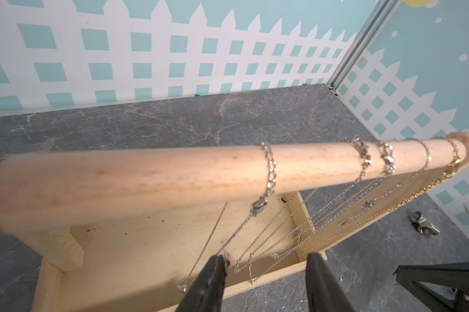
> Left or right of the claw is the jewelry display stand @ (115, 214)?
Left.
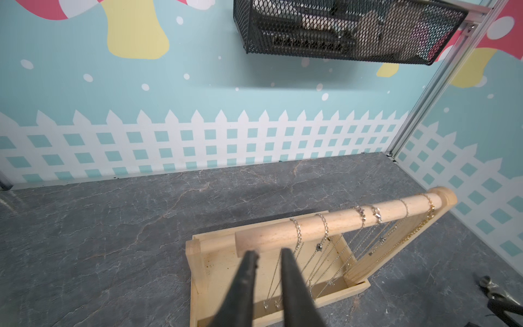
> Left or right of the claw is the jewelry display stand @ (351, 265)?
Right.
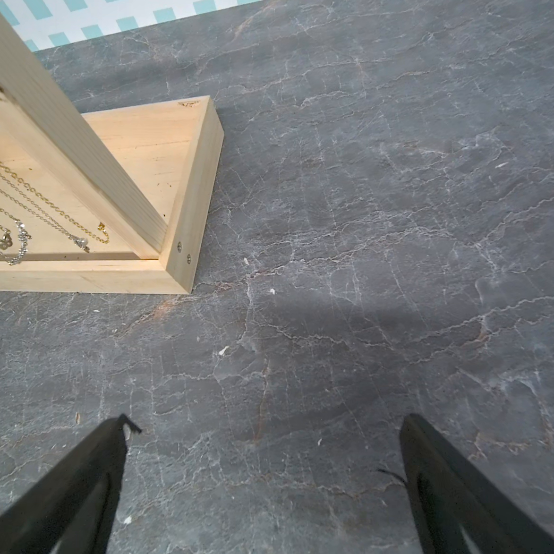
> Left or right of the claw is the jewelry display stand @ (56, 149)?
Left.
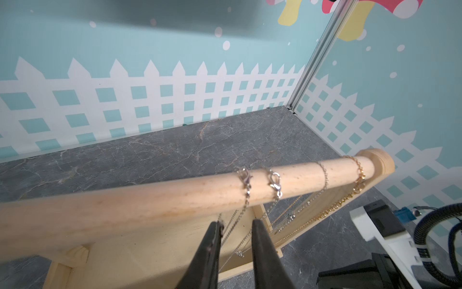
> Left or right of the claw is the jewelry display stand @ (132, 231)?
Left.
